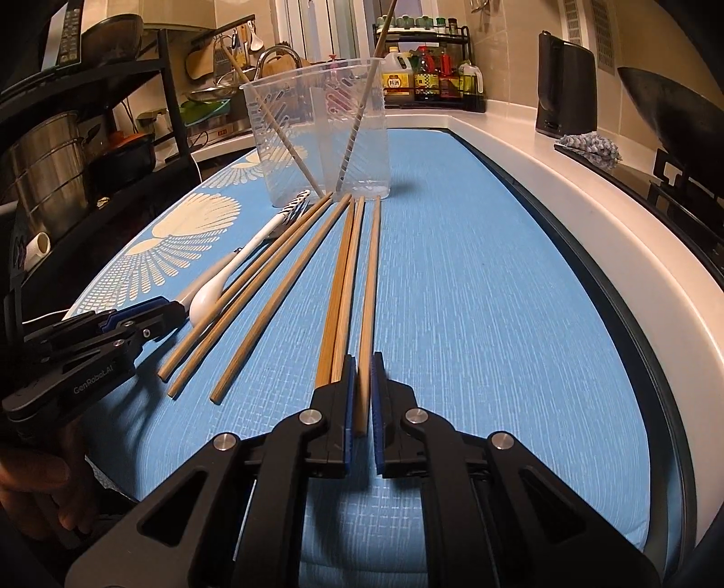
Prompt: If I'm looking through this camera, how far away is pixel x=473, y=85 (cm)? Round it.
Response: 74 centimeters

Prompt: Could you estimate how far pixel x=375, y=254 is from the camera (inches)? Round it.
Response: 8 inches

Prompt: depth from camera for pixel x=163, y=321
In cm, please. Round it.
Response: 15 centimeters

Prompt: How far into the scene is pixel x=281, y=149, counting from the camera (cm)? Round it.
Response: 26 centimeters

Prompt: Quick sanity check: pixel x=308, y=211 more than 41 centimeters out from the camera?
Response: No

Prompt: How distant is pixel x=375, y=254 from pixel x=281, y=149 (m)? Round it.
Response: 0.17 meters

